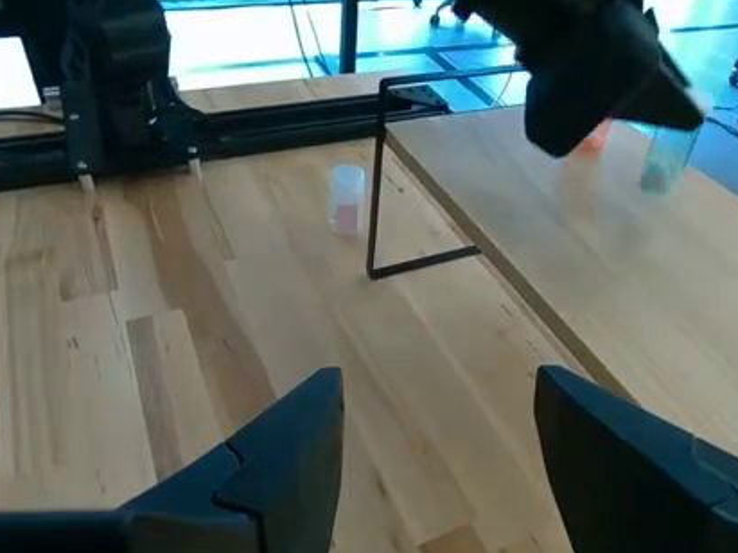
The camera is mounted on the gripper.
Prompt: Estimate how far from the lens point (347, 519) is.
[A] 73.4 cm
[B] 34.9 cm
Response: [B]

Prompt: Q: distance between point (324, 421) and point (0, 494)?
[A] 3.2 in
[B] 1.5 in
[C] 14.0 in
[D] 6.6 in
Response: [C]

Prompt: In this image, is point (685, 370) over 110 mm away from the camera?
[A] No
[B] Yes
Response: [B]

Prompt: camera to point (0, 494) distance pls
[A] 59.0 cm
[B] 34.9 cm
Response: [B]

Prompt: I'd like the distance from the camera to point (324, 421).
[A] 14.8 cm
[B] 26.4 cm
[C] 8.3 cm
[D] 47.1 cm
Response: [C]

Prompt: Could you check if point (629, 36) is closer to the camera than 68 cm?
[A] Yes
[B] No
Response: [A]

